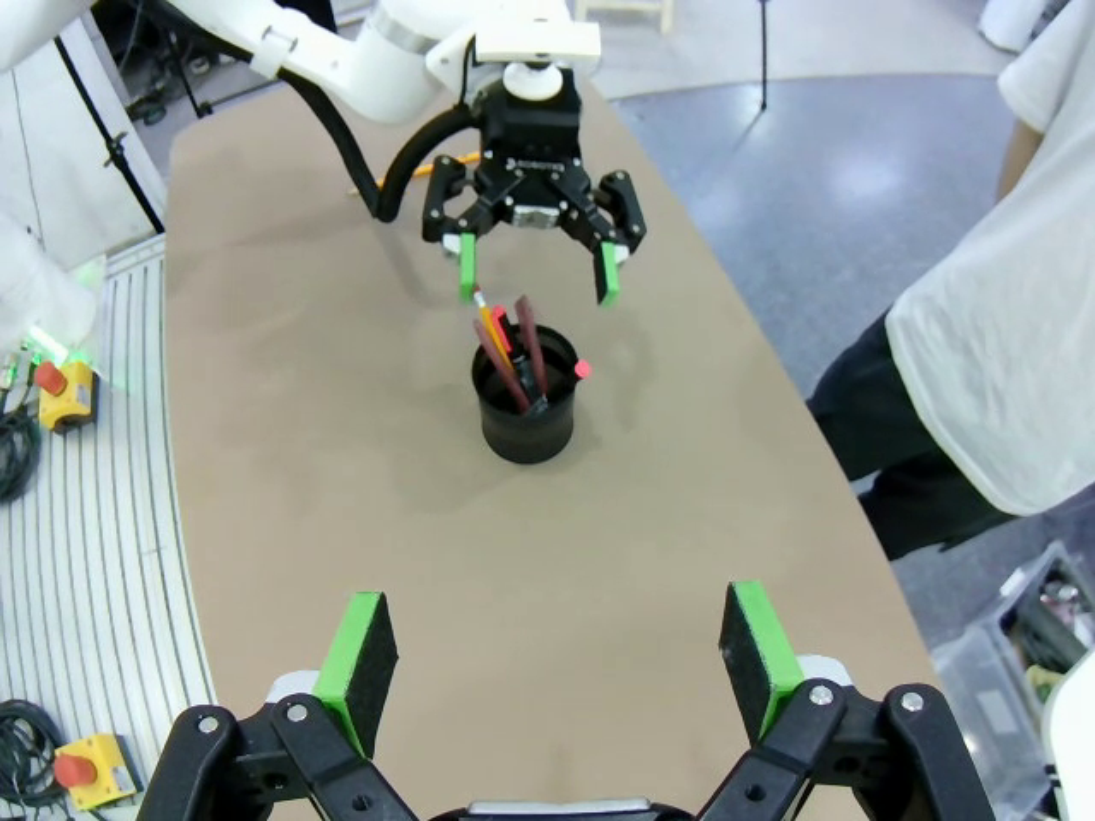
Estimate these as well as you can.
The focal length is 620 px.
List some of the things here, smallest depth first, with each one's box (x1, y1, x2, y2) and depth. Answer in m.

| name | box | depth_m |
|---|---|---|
| yellow emergency stop box | [56, 734, 137, 811] | 0.471 |
| black pen holder | [471, 325, 578, 465] | 0.493 |
| yellow emergency stop box | [39, 361, 98, 433] | 0.660 |
| black tripod | [55, 36, 164, 234] | 0.880 |
| clear plastic bin | [932, 626, 1051, 821] | 1.132 |
| clear plastic bin | [974, 540, 1095, 732] | 1.221 |

